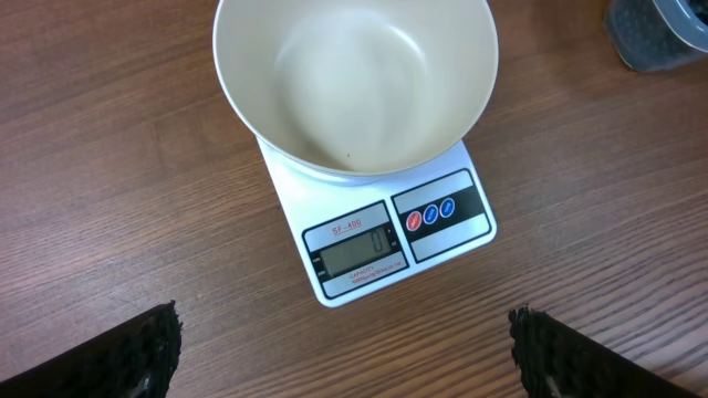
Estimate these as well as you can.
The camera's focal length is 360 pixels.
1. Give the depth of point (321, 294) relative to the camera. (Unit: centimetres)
Roughly 26.5 cm.
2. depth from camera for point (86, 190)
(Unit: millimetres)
Maybe 283 mm.
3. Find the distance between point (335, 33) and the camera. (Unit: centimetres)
That's 27.4 cm.
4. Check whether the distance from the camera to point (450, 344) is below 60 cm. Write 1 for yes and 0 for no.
1
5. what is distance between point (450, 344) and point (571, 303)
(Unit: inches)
Roughly 4.3 in.
